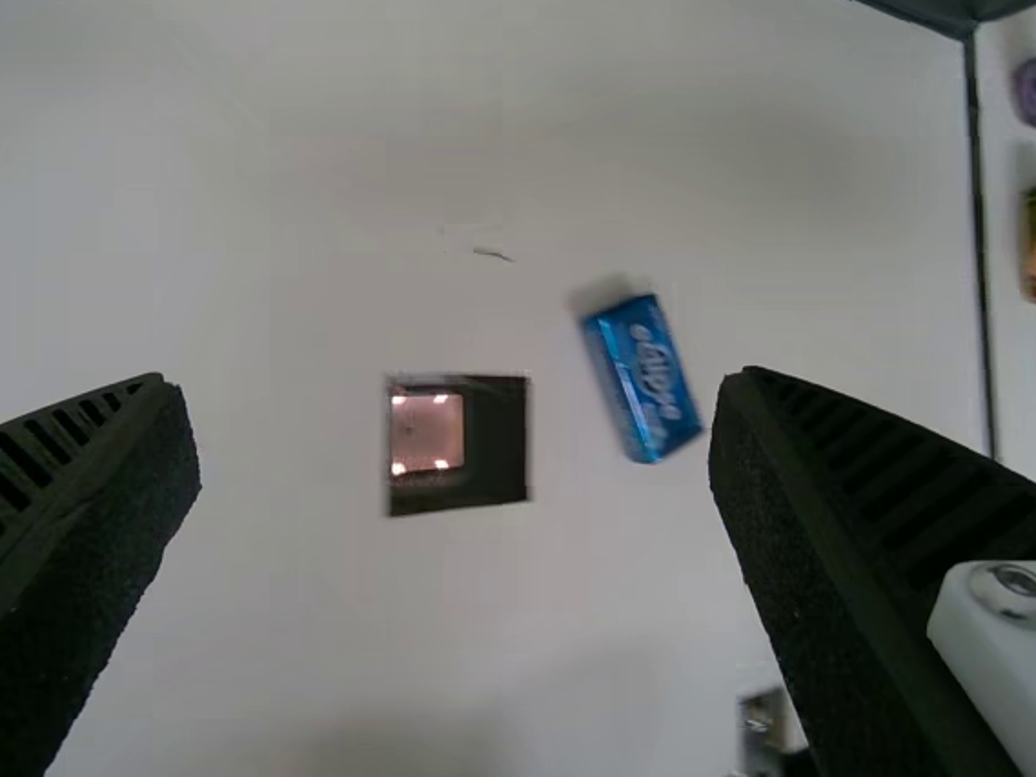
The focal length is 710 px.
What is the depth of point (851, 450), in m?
0.092
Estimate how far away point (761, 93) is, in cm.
42.0
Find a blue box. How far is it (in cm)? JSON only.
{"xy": [630, 341], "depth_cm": 33.4}
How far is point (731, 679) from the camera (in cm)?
38.7
